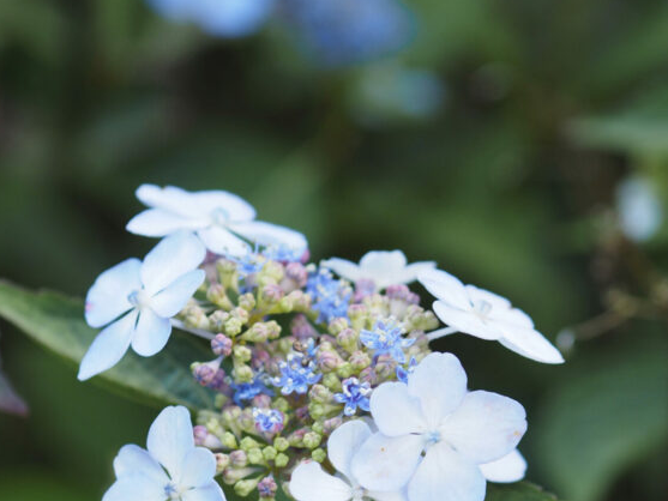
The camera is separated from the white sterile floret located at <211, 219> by 32.6 cm.
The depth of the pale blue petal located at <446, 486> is 29.1 cm.
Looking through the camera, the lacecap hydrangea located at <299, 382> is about 30.0 cm away.
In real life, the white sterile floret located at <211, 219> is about 3.2 cm long.
